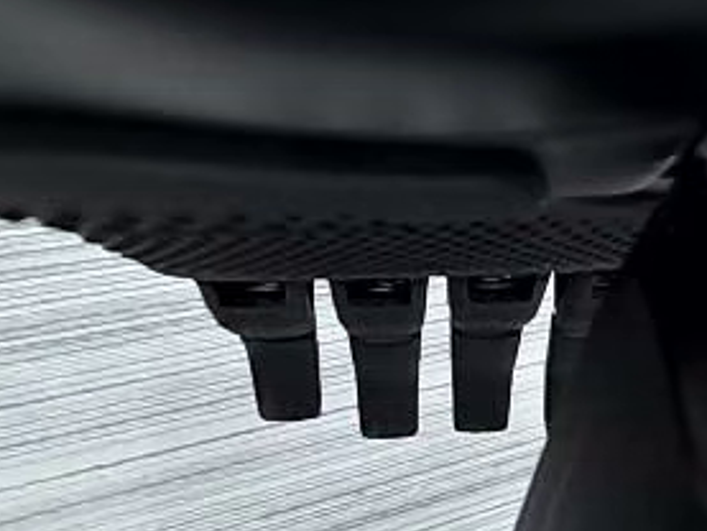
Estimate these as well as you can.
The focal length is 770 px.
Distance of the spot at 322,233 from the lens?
8.6 centimetres

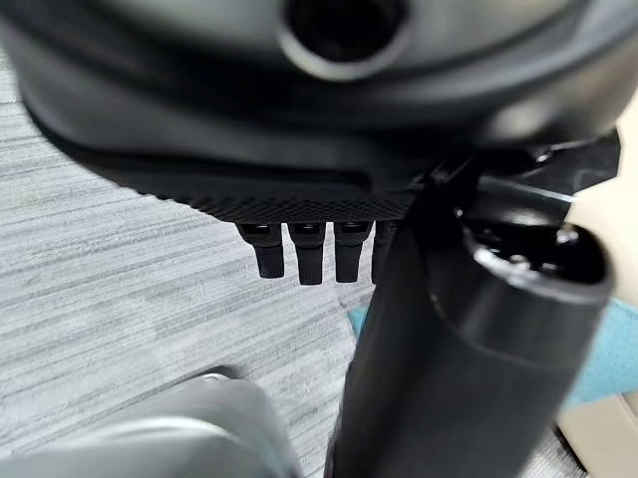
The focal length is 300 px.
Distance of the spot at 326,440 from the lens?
56.3 centimetres

